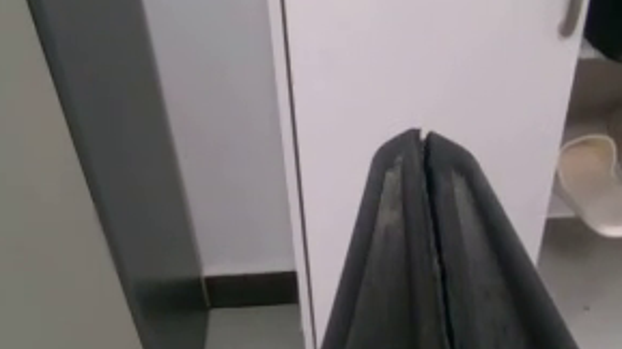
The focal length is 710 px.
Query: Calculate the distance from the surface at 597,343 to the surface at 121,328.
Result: Approximately 56.5 cm
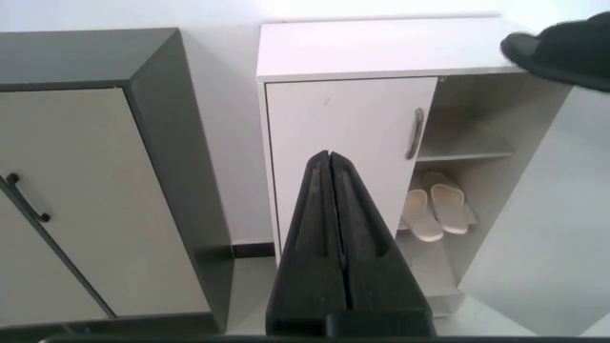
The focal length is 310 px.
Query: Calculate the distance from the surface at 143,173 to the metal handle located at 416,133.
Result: Approximately 42.1 cm
